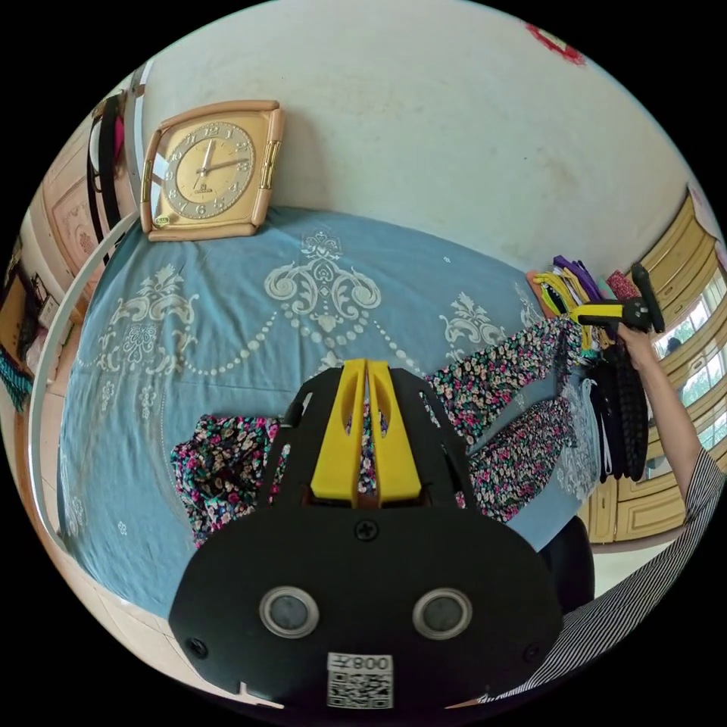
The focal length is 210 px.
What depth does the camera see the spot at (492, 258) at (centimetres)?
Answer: Approximately 83.2 centimetres.
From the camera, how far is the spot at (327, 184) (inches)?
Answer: 21.1 inches, roughly.
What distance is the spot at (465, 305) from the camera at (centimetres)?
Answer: 60.5 centimetres.
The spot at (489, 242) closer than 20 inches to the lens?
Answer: no
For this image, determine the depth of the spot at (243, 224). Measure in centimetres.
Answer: Looks like 45.7 centimetres.
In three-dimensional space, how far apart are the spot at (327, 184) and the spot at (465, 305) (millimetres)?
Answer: roughly 598 millimetres
